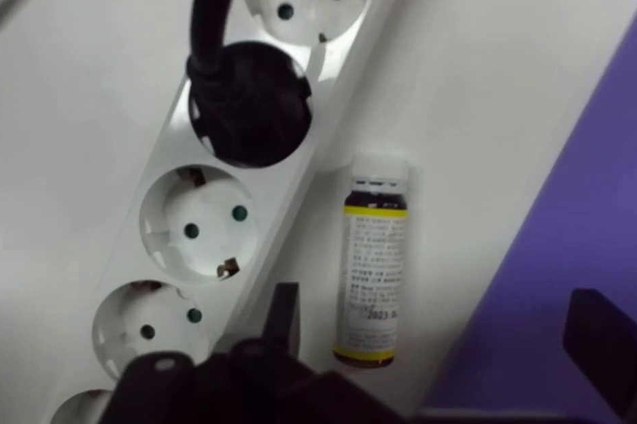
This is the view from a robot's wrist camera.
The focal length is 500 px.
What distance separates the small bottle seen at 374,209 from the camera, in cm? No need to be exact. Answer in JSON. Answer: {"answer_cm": 18}
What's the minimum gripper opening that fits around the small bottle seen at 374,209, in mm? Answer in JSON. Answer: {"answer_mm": 23}
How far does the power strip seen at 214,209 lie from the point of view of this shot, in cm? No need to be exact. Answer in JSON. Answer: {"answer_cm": 18}
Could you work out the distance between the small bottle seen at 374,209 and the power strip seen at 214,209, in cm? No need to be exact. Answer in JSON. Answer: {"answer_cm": 6}
